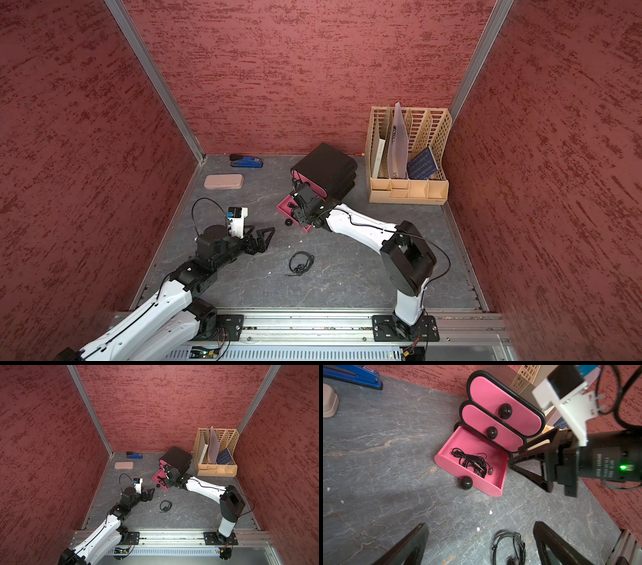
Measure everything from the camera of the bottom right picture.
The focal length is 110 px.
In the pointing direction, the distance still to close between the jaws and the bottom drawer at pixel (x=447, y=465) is 16.8cm.
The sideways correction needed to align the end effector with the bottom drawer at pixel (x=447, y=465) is 7.8cm to the left.
